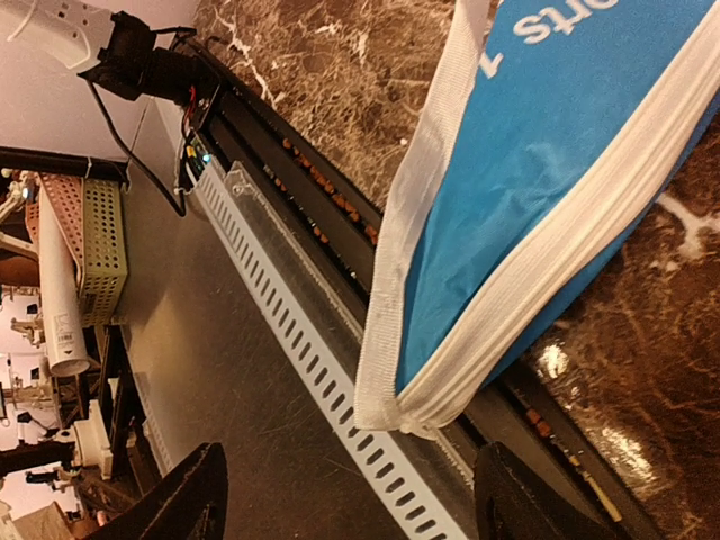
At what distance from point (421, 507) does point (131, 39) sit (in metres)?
0.50

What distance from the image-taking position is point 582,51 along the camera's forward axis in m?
0.10

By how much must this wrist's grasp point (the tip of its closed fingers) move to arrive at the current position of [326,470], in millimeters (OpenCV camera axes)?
(-16, 89, 153)

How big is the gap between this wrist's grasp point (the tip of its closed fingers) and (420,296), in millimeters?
63

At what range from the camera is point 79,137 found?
0.55 metres

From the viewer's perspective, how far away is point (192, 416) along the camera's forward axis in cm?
39.6

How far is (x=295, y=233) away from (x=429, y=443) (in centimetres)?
16.8

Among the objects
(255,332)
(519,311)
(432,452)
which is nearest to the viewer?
(519,311)

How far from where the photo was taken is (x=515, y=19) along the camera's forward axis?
118mm

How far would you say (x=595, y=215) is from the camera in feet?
0.33

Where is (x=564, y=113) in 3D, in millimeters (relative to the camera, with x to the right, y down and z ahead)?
(70, -51, 105)

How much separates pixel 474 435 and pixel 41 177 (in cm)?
76.5

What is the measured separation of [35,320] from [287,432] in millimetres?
3539

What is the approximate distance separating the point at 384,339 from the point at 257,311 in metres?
0.19

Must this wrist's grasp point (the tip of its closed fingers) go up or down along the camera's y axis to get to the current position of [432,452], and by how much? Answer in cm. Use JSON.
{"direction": "down", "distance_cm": 4.8}

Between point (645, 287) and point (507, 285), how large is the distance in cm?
7.6

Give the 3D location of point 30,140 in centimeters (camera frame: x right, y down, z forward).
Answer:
(-56.1, -23.0, 49.1)

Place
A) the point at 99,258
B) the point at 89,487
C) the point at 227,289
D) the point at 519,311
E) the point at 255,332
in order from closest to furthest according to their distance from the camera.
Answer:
the point at 519,311, the point at 255,332, the point at 227,289, the point at 99,258, the point at 89,487

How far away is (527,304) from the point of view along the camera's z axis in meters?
0.11

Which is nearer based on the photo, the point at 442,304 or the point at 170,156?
the point at 442,304

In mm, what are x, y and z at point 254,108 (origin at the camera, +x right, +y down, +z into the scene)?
(-88, -151, 331)

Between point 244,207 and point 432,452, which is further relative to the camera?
point 244,207

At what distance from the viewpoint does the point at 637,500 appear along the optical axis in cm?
11.8

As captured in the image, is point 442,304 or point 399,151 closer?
point 442,304

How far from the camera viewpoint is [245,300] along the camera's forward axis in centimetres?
31.7

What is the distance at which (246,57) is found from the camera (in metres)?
0.35

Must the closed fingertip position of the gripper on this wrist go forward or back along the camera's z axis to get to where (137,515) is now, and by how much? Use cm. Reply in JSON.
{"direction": "back", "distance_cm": 3.7}
